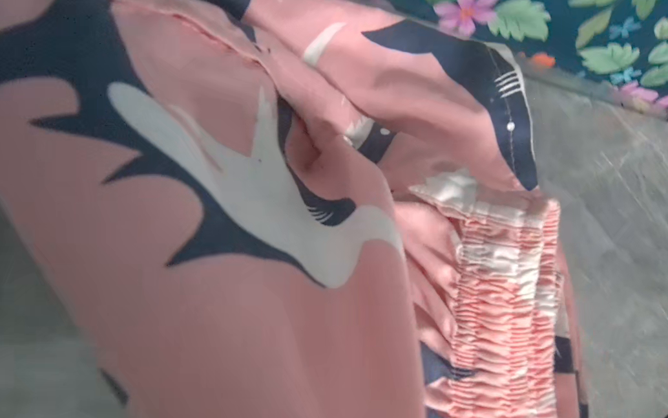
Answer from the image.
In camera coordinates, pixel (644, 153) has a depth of 51.9 centimetres.
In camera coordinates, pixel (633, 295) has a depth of 45.9 centimetres.
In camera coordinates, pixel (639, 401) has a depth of 42.9 centimetres.
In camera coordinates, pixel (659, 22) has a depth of 41.8 centimetres.
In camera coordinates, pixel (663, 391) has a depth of 45.1 centimetres.
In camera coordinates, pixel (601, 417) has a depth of 39.9 centimetres.
